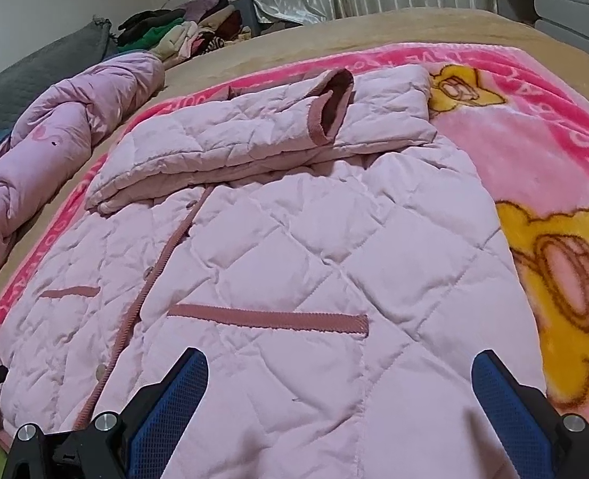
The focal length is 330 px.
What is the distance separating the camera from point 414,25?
0.922 metres

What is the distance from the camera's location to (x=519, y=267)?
0.637 ft

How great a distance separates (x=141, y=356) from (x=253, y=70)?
91.4 centimetres

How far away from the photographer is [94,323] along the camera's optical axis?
0.789ft

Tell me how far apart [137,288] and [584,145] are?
0.481m

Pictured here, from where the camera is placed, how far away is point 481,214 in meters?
0.195

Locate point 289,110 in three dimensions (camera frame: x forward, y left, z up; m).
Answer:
(0.326, 0.008, 0.136)

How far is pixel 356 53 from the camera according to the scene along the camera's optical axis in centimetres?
66.9

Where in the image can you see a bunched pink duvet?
[50,147]

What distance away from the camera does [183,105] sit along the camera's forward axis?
29.44 inches

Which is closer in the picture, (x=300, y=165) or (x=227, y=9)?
(x=300, y=165)

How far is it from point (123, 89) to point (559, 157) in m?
1.283

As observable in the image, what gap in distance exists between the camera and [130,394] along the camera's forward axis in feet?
0.588

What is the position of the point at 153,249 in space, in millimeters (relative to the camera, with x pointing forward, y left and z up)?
(301, 139, -8)

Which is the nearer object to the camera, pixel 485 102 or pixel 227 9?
pixel 485 102

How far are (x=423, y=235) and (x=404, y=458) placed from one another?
0.137 metres

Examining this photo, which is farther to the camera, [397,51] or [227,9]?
[227,9]

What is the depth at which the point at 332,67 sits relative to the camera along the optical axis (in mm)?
651
